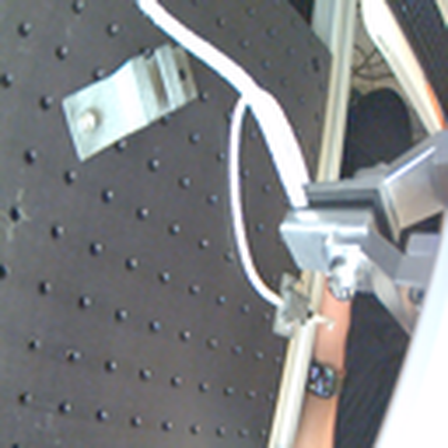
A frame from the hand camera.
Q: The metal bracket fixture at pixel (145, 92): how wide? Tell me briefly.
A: The metal bracket fixture at pixel (145, 92) measures 30mm across.
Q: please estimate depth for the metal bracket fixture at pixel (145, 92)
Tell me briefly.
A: The z-distance from the camera to the metal bracket fixture at pixel (145, 92) is 198mm.
